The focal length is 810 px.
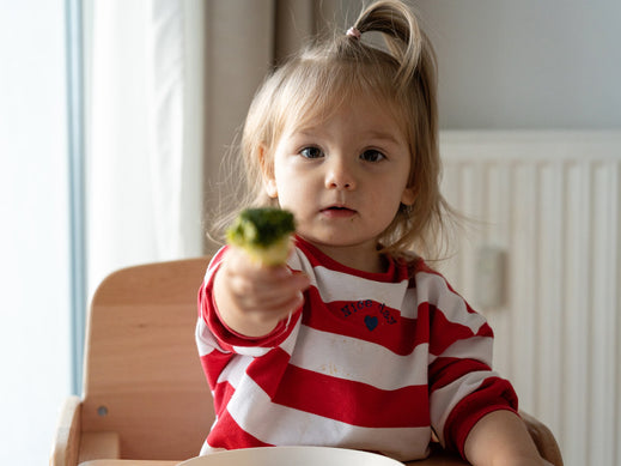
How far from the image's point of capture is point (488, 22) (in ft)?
5.59

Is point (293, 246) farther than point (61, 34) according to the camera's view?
No

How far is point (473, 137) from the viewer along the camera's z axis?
1577 millimetres

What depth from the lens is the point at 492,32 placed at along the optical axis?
1.70 meters

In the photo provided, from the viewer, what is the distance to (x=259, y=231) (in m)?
0.53

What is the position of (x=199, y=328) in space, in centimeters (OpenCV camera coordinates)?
(-11, 9, 78)

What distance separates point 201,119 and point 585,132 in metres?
0.74

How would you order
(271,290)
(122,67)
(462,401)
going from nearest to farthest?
1. (271,290)
2. (462,401)
3. (122,67)

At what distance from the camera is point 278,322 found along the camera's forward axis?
74 centimetres

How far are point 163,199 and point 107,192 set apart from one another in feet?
0.31

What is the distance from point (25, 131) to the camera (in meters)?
1.35

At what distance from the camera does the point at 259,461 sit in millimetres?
635

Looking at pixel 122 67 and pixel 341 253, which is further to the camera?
pixel 122 67

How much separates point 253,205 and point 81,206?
62 cm

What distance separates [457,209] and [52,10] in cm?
84

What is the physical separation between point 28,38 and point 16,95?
10cm

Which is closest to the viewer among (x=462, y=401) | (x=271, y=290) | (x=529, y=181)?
(x=271, y=290)

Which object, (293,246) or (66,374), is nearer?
(293,246)

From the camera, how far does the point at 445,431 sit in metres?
0.86

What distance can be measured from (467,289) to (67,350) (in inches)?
31.0

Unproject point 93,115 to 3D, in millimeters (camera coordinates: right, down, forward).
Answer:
(-368, -199, 1369)

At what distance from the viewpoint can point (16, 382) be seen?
52.9 inches

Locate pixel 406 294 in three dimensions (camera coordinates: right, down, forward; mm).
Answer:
(108, 69, 916)
